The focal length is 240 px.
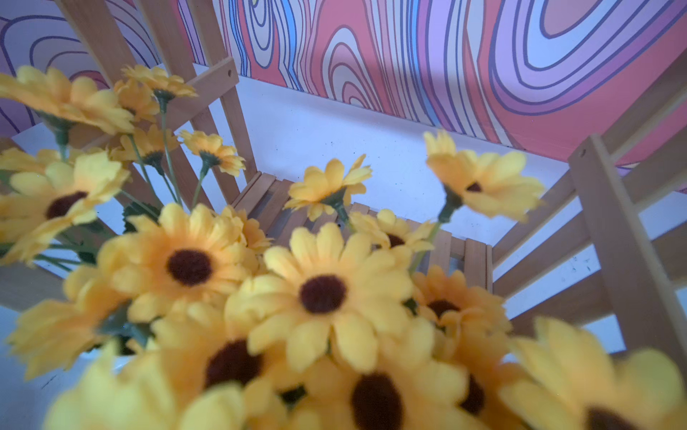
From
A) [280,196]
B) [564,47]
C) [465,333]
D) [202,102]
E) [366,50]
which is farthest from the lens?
[366,50]

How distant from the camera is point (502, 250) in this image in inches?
9.22

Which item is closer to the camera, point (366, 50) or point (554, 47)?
point (554, 47)

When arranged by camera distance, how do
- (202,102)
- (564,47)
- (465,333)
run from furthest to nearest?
(564,47)
(202,102)
(465,333)

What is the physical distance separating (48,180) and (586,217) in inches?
9.94

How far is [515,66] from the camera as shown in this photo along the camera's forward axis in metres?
0.361

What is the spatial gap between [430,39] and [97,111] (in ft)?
1.447

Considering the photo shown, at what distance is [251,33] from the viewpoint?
49.4 cm

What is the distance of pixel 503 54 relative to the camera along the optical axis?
35.9 cm

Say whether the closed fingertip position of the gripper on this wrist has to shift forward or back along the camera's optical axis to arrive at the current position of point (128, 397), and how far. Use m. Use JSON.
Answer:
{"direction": "back", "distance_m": 0.049}

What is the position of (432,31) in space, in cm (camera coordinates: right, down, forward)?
(15.8, -26.7, 37.7)

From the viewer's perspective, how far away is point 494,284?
22.4 centimetres

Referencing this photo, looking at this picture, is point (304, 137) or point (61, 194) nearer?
point (61, 194)

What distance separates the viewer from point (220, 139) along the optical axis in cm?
14.1

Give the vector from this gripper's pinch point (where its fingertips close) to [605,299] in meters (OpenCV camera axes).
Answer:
(0.136, -0.011, 0.024)

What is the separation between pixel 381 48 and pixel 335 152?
201 millimetres

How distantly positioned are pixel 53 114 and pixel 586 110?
0.562m

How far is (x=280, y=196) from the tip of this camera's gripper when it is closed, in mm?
223

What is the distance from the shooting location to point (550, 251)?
0.167 meters

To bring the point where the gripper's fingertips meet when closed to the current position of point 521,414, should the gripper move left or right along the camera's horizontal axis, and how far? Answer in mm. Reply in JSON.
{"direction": "right", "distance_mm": 38}

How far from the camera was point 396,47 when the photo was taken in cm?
40.9

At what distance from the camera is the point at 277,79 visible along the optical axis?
0.537 m

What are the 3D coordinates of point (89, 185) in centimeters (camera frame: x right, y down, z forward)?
(-8.8, -1.0, 8.7)

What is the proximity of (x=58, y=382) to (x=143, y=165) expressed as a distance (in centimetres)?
19.5

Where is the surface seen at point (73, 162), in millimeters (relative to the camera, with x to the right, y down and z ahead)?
(-101, -19, 93)

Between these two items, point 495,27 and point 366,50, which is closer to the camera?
point 495,27

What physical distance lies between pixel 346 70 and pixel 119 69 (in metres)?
0.397
